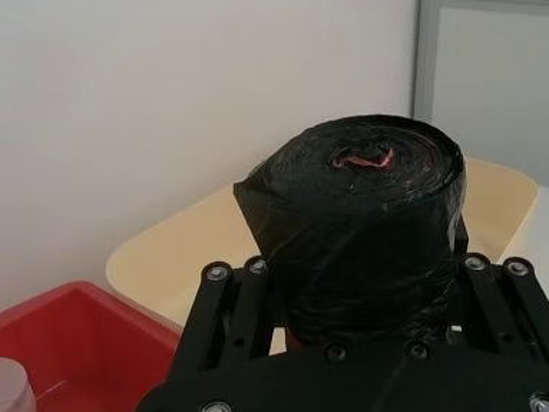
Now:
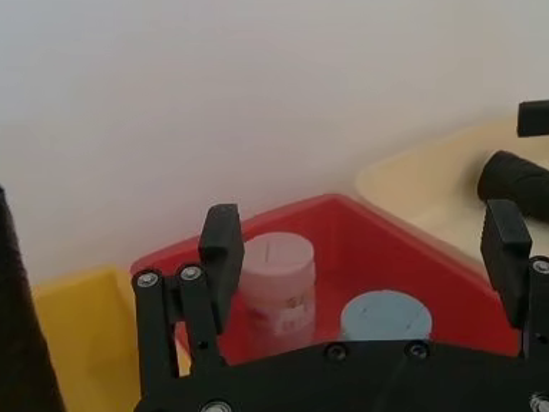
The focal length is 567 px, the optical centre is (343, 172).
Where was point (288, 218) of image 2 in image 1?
[12, 326]
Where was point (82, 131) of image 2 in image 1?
out of view
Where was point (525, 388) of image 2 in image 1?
on the gripper
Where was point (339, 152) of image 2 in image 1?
[89, 223]
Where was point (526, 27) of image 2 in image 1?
[298, 59]
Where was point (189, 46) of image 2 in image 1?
out of view
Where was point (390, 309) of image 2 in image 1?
out of view
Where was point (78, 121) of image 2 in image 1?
out of view
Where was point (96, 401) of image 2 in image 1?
out of view
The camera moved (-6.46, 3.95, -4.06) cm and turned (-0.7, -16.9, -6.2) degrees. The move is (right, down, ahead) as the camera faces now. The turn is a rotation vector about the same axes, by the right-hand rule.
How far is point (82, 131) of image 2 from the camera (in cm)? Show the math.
Match in image 1: out of view, so can't triangulate
Depth by eye ≈ 38.3 cm
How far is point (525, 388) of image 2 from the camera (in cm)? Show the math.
Match in image 1: it moves with the camera, so can't triangulate
Depth by eye ≈ 11.3 cm
